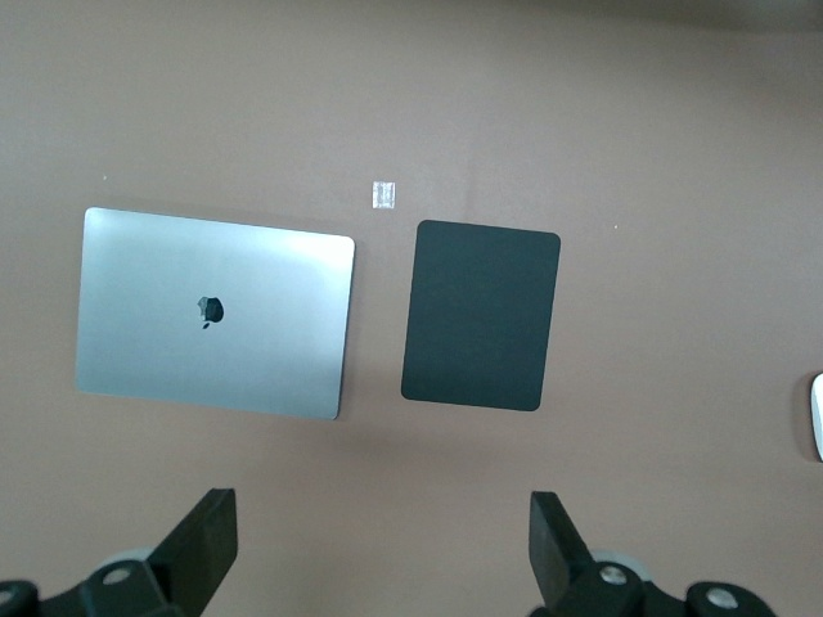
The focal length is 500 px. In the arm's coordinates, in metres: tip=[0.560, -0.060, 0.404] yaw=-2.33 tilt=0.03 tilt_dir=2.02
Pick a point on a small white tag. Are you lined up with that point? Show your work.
Small white tag: pixel (383, 189)
Where the gripper would land: (410, 327)
Offset right in the image ≈ -0.026 m
Offset up in the image ≈ 0.156 m
Image right, in the arm's axes = (cos(yaw), sin(yaw)) = (cos(-2.33), sin(-2.33)) = (-0.688, -0.725)
Image up, in the arm's axes = (-sin(yaw), cos(yaw)) = (0.725, -0.688)
Move = offset right × image right + offset up × image up = -0.026 × (-0.688, -0.725) + 0.156 × (0.725, -0.688) = (0.131, -0.088) m
Goal = tip + move = (0.560, -0.060) + (0.131, -0.088) = (0.691, -0.148) m
Length of the move = √(0.131² + (-0.088)²) = 0.158 m
Lined up (within 0.02 m)? 0.158 ≥ 0.02, so no
